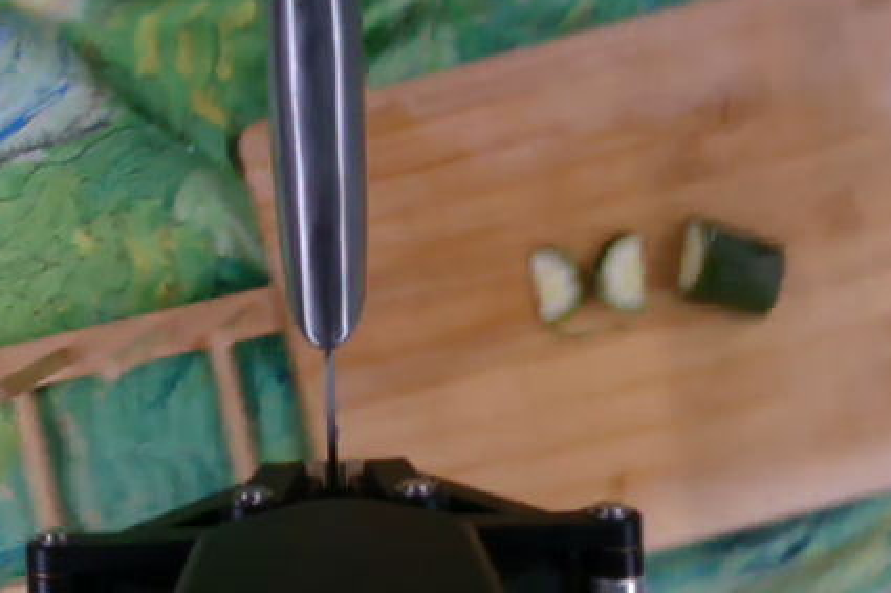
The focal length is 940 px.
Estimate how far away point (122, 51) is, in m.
0.413
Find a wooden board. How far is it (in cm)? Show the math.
Pixel: (770, 110)
Edges: (605, 30), (736, 526)
Size in the image = sqrt((736 - 605)^2 + (526 - 30)^2) = 513 px
Physical size: about 23.5 cm
Distance from the camera = focal length * physical size / size in the image = 940 * 23.5 / 513 = 43.1 cm
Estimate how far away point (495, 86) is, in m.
0.433
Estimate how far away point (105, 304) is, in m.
0.452
